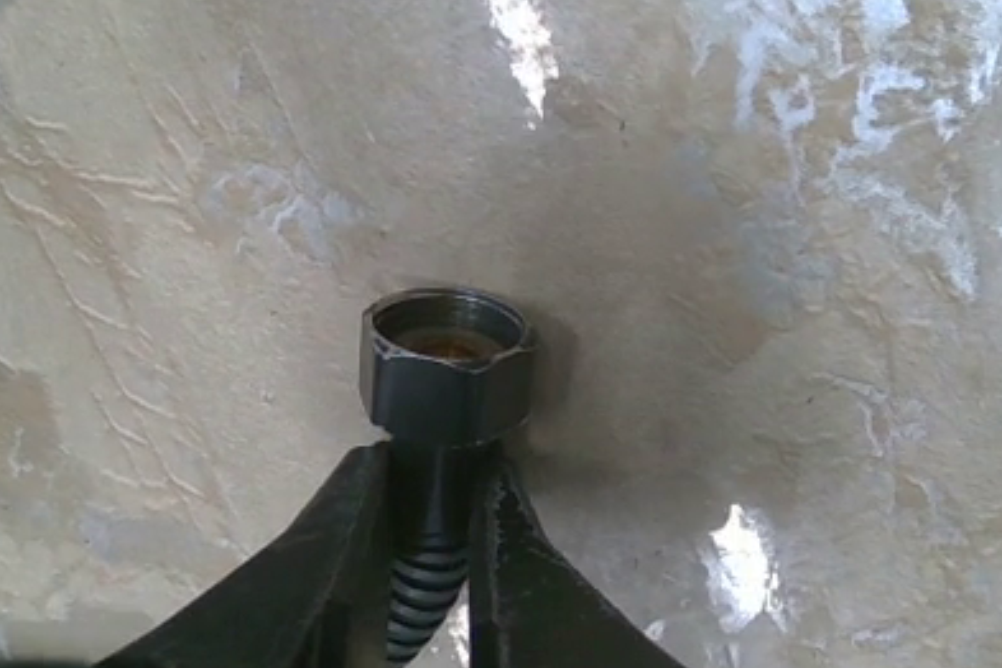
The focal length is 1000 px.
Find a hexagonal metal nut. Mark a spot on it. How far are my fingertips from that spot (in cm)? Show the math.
Where the fingertips would meet: pixel (433, 476), depth ≈ 14.8 cm
Hexagonal metal nut: pixel (447, 355), depth ≈ 13.1 cm
Forward = object depth − fingertip depth = 13.1 − 14.8 = -1.7 cm
Right of the fingertips ≈ 0.3 cm
Down from the fingertips ≈ -1.9 cm
Straight-line distance = √(forward² + right² + down²) = √((-1.7)² + 0.3² + (-1.9)²) = 2.6 cm
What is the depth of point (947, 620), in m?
0.144
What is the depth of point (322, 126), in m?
0.142
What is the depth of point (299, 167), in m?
0.145
